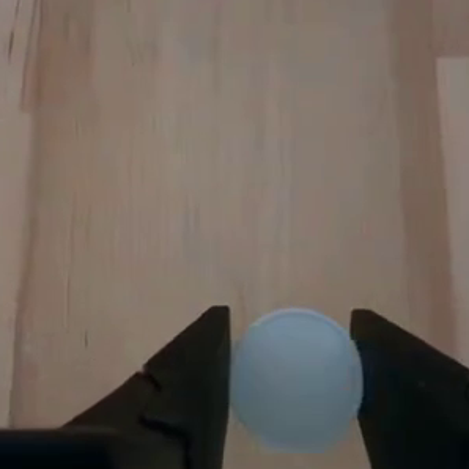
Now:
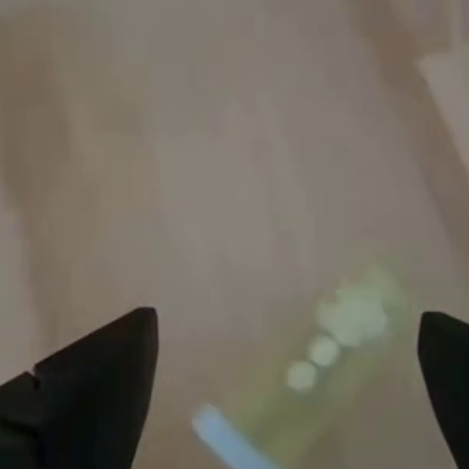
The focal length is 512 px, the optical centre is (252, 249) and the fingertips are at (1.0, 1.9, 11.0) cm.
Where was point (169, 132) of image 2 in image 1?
[184, 74]
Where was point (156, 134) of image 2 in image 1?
[173, 73]
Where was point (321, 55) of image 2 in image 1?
[345, 33]
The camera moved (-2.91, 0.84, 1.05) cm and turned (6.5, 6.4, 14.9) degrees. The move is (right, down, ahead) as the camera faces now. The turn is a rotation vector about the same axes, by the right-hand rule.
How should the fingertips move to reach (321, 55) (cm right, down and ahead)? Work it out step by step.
In image 1: (345, 33)
Lens distortion: small
Corrected for the turn = (345, 33) rotated by (-6.5, -6.4, -14.9) degrees = (237, 91)
Parallax in x = 237 - 321 = -84 px
Pixels from centre = 237 - 252 = -15 px
Depth = (focal length * move right - pixels from centre * move ahead) / parallax = (512 * (-2.91) - (-15) * 1.05) / (-84) = (-1489.92 - (-15.75)) / (-84) = -1474.17 / (-84) = 17.5 cm
Right of the camera = (x - centre x) * depth / focal length = (321 - 252) * 17.5 / 512 = 2.4 cm
Down from the camera = (y - centre y) * depth / focal length = (55 - 249) * 17.5 / 512 = -6.6 cm
From the fingertips = (right, down, depth) - fingertips = (2.4, -6.6, 17.5) - (1.0, 1.9, 11.0) = (1.4, -8.5, 6.5) cm
Is that point where the fingertips would close? no
